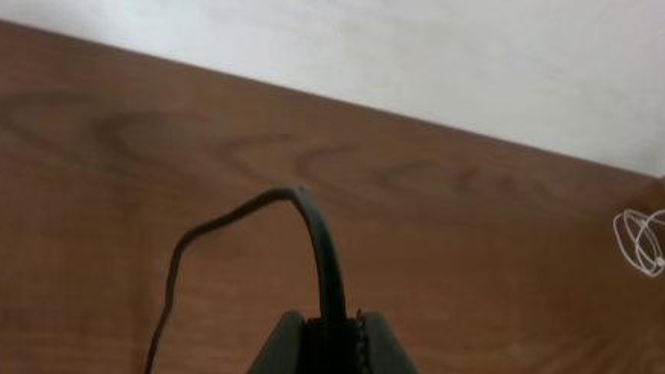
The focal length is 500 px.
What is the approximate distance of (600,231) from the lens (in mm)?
787

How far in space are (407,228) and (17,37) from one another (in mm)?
446

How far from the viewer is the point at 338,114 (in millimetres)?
613

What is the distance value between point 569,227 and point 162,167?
0.60m

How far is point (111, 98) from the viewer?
18.60 inches

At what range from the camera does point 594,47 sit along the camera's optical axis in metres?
0.59

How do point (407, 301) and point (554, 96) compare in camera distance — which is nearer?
point (407, 301)

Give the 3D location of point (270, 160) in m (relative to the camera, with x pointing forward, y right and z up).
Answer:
(0.531, -0.067, 0.029)

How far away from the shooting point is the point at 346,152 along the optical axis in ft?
1.94

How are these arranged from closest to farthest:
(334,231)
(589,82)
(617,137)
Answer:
(334,231) → (589,82) → (617,137)

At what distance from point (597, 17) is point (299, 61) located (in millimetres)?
340

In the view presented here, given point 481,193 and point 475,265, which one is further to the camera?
point 481,193

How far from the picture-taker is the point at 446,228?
24.28 inches

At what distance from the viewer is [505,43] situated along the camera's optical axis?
565 millimetres

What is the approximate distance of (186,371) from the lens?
1.317ft

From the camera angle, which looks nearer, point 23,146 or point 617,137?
point 23,146

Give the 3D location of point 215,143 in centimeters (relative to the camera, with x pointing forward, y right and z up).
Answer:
(50.7, -12.0, 4.5)

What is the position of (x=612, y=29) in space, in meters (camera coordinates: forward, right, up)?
(0.567, 0.328, 0.185)

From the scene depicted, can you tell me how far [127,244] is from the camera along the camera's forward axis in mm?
422

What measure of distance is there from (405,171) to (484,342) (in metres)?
0.22

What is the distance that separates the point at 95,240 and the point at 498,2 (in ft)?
1.48

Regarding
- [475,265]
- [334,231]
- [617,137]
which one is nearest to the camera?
[334,231]

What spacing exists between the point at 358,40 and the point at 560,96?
0.32 m
